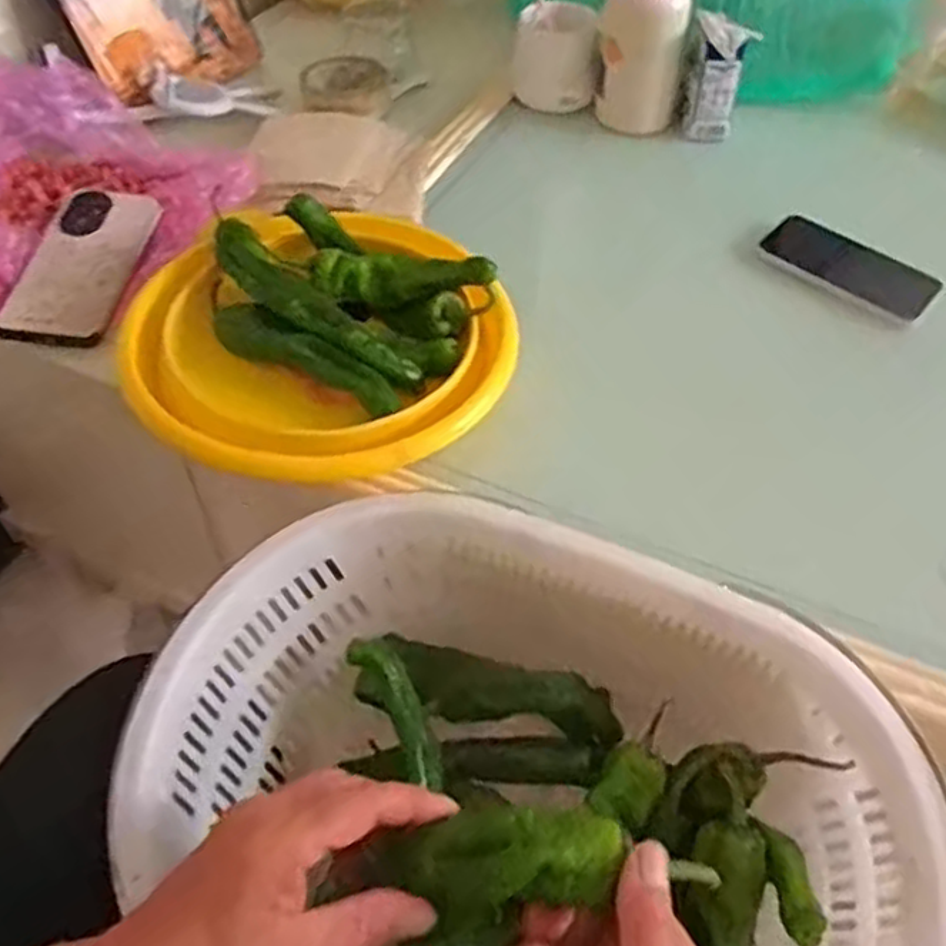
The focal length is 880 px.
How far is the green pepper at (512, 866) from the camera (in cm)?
36.5
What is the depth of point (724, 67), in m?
0.83
